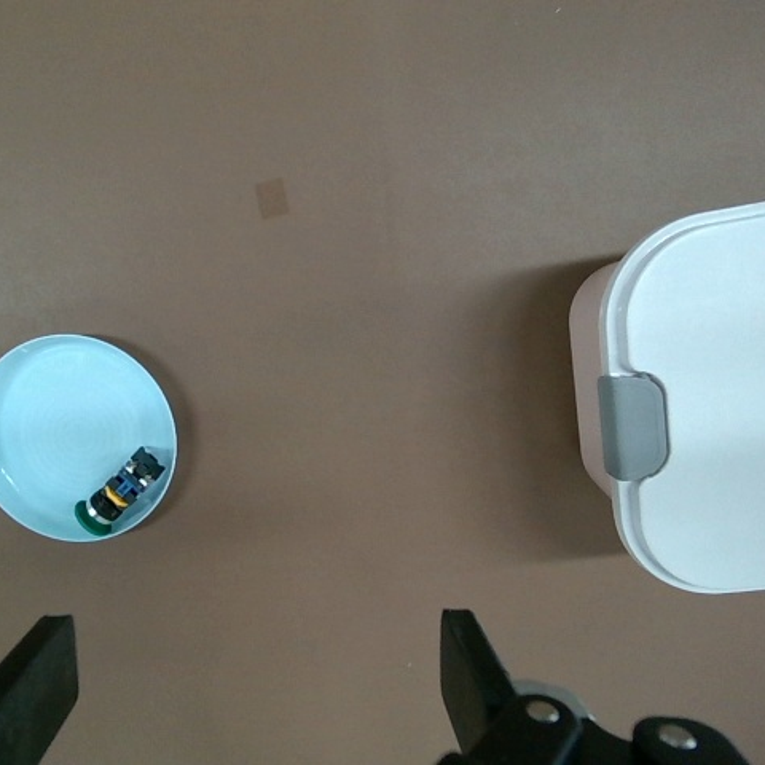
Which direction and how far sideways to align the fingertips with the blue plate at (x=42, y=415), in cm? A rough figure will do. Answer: Estimate: 22 cm to the left.
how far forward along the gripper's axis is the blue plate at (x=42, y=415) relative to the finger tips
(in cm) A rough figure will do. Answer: Roughly 38 cm ahead of the tips.
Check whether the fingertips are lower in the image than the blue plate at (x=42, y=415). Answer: Yes.
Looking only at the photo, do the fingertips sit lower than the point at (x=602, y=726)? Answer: No.
